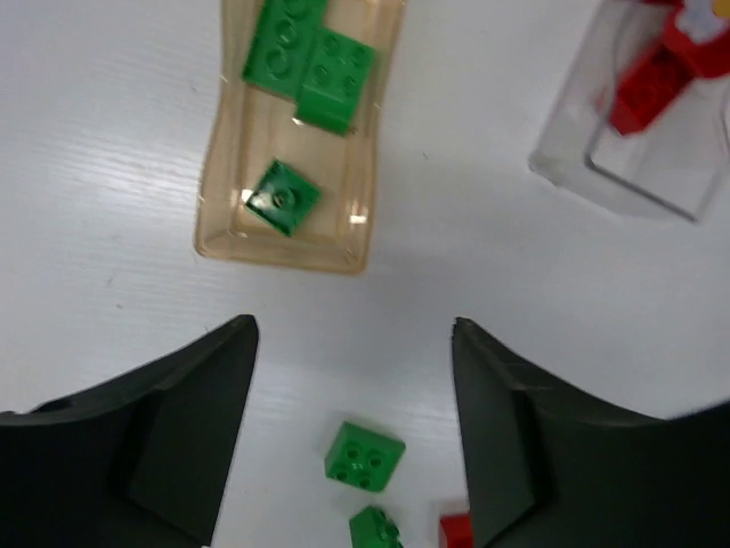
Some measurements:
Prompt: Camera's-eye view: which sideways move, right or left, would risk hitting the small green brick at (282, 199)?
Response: Left

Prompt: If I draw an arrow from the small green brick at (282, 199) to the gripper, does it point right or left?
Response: Right

